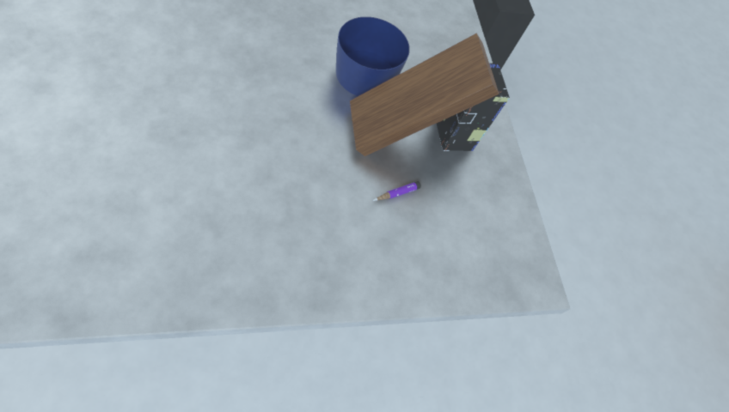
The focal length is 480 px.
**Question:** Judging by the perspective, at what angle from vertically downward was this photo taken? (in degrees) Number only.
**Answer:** 31

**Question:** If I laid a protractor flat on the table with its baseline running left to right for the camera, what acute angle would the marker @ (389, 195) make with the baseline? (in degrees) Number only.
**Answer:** 26

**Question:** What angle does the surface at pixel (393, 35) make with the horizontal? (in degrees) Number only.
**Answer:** 86

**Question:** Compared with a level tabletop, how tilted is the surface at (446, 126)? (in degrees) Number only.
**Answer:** 90

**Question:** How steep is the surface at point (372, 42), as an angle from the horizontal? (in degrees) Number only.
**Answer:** 83

